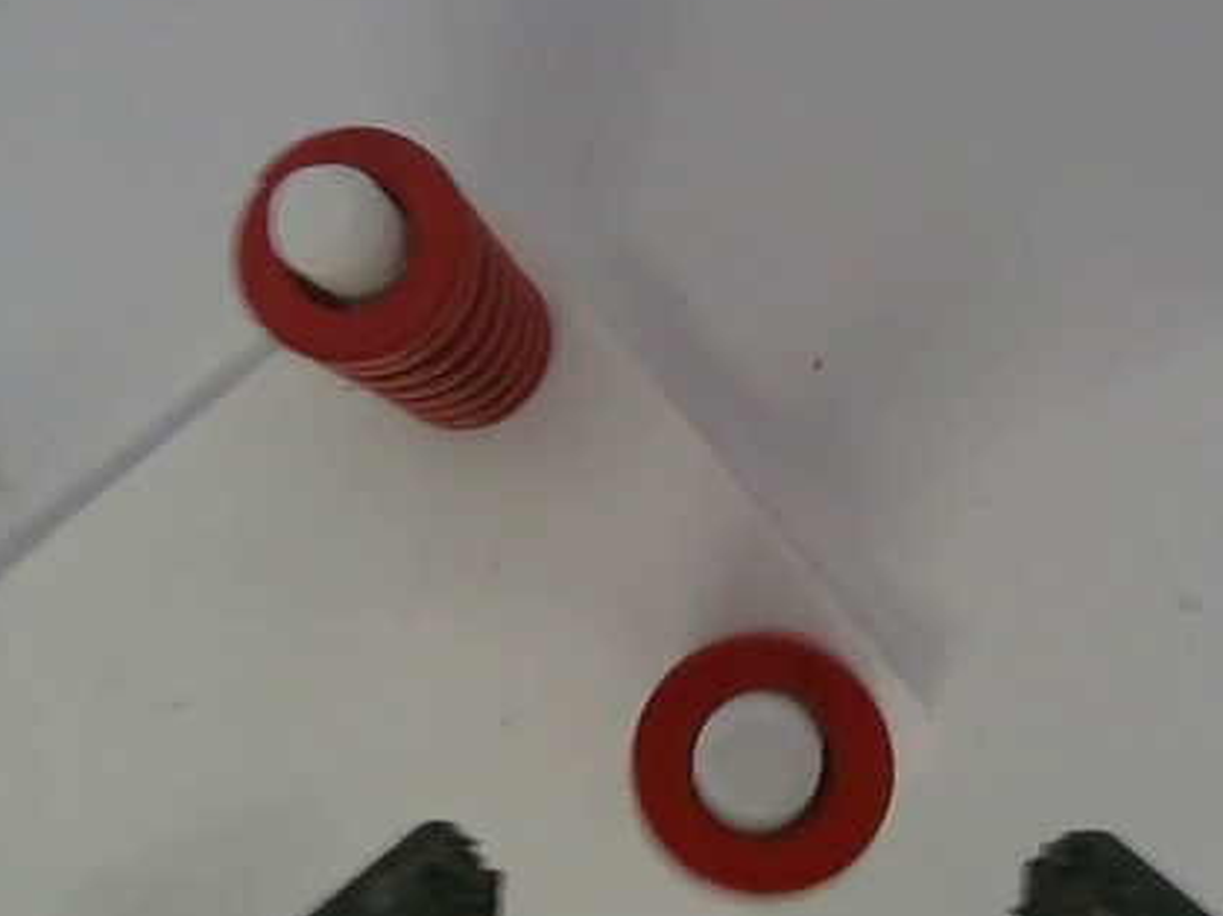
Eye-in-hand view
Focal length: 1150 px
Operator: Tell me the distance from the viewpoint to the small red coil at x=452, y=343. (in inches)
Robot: I'd say 6.0 inches.
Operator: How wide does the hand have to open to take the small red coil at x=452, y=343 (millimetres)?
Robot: The small red coil at x=452, y=343: about 26 millimetres.
